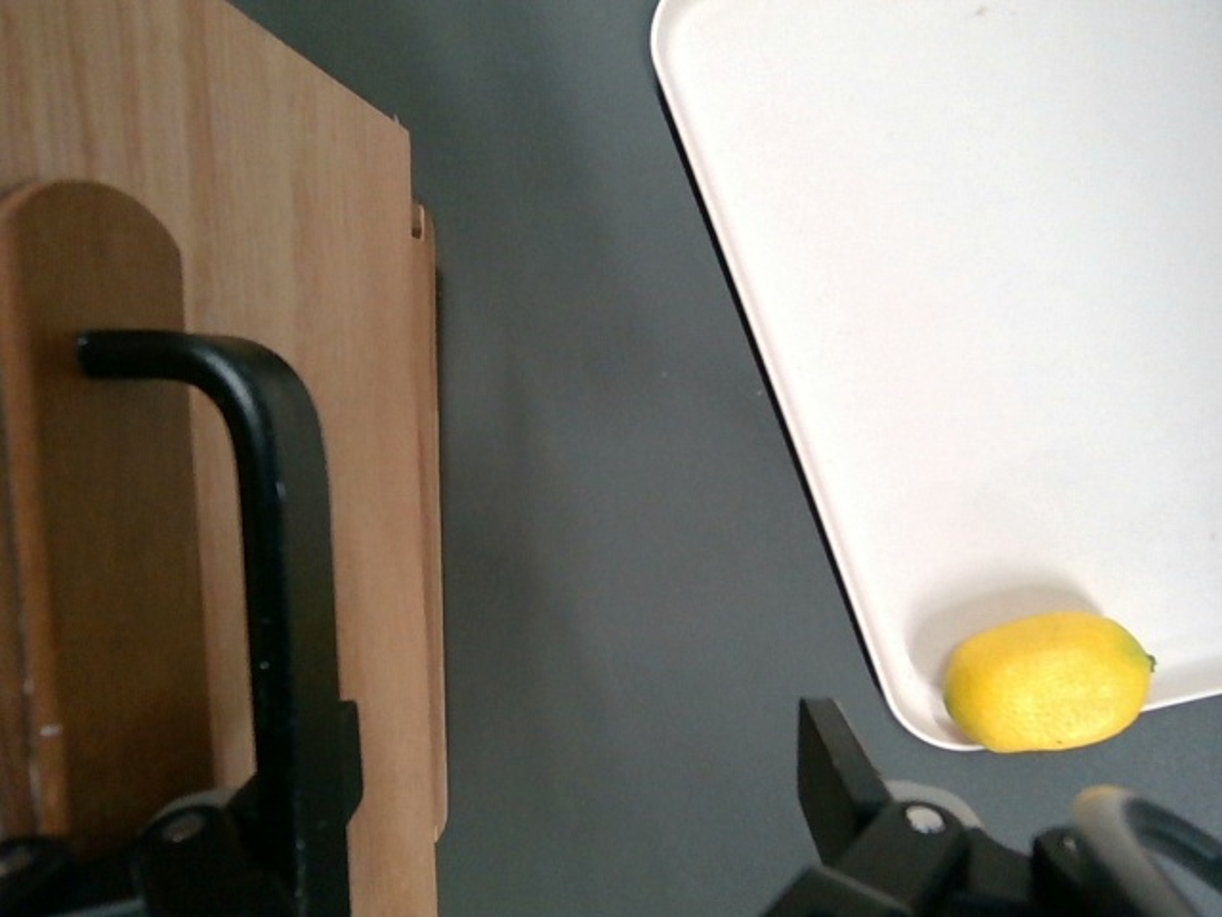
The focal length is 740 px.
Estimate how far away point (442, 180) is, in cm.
37.7
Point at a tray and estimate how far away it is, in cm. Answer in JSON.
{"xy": [961, 191], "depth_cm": 32.4}
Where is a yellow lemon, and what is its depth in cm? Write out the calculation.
Pixel: (1058, 679)
Edges: (1046, 614), (1052, 750)
Size in the image = sqrt((1052 - 1046)^2 + (750 - 614)^2) = 136 px
True size ≈ 5.5 cm
Depth = focal length * true size / size in the image = 740 * 5.5 / 136 = 29.9 cm
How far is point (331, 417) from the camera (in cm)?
19.6
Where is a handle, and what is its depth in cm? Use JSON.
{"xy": [308, 749], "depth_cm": 10.9}
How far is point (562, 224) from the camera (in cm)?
36.6
